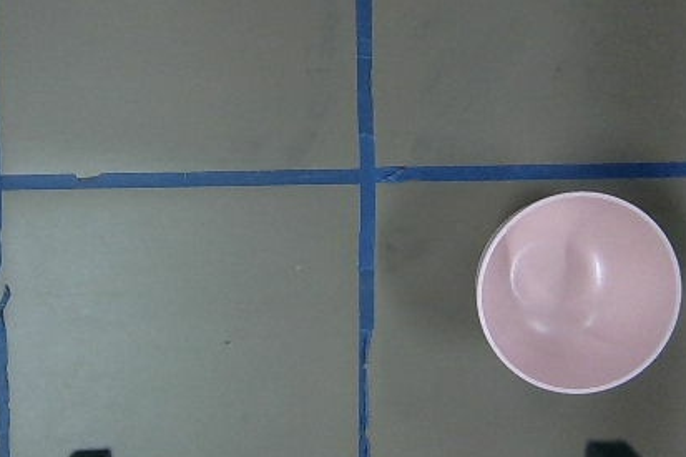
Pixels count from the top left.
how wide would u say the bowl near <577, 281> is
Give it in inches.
4.7

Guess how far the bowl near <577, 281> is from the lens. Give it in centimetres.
50.3

